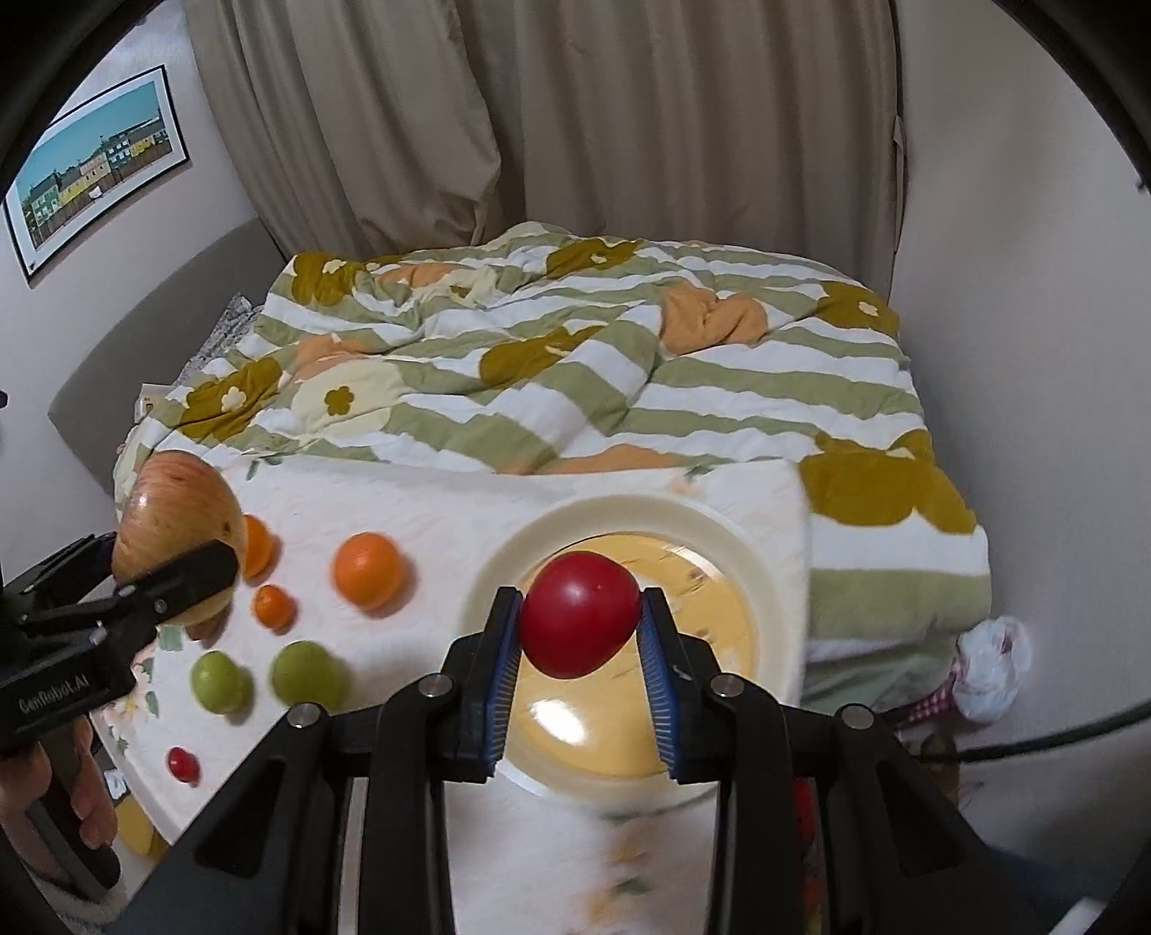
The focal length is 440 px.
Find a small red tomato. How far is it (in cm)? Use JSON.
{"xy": [581, 605], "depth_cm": 10.4}
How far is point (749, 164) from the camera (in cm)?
88.7
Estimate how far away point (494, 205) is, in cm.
109.6
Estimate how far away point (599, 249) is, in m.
1.042
